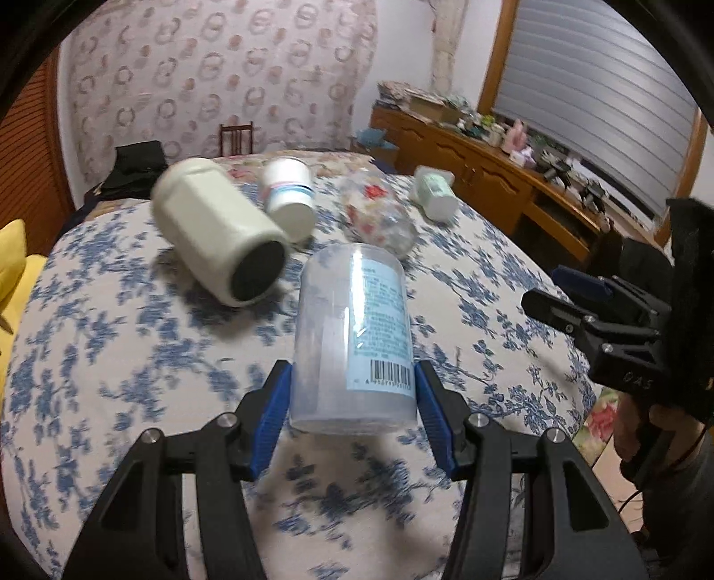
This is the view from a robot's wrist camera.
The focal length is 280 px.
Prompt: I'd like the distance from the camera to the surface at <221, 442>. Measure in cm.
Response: ~6.4 cm

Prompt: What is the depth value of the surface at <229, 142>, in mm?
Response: ~1603 mm

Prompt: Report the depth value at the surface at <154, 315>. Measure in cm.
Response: ~18.2 cm

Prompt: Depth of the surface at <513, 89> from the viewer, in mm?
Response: ~1217 mm

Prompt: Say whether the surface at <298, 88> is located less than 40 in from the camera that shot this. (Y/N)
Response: N

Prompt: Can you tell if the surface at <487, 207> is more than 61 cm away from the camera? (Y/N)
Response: Y

